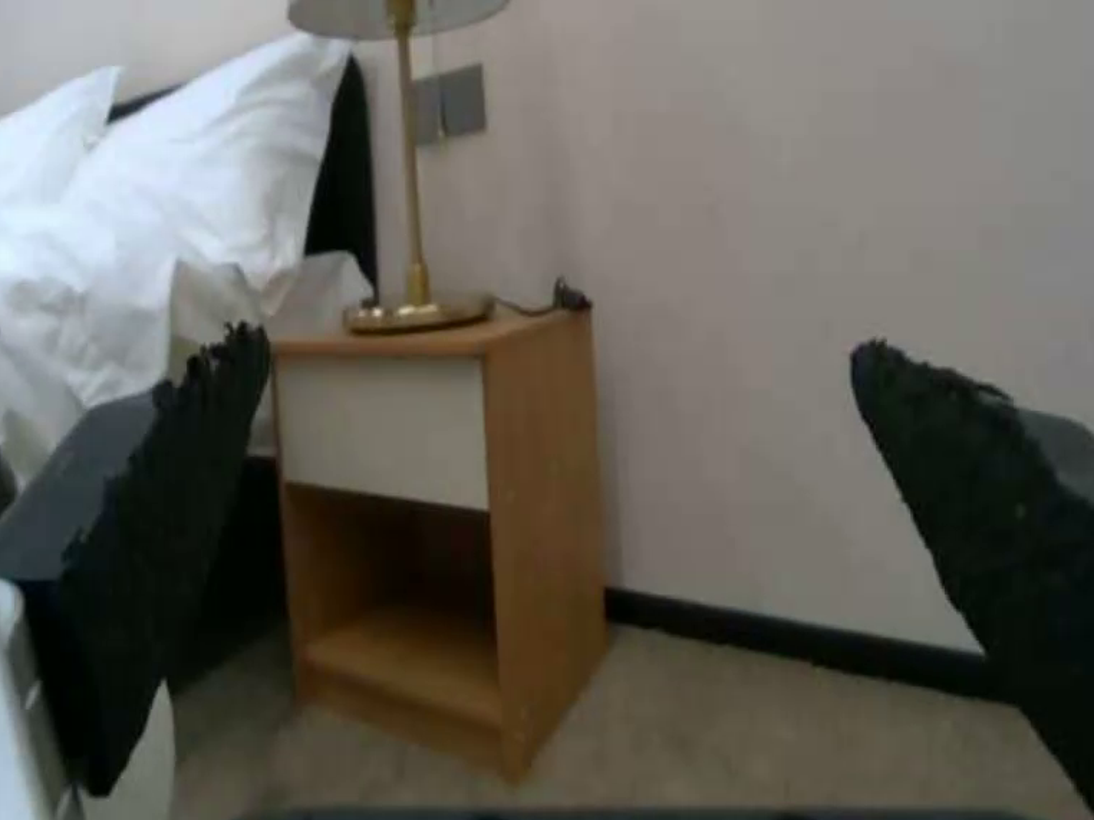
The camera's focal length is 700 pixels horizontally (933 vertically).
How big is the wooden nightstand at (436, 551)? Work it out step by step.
Real span ≈ 49.8 cm
Edges: (286, 562), (601, 541)
Apparent span = √((601 - 286)² + (562 - 541)²) = 316 px
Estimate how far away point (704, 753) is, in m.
0.939
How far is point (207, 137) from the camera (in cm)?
125.6
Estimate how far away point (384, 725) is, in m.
1.035
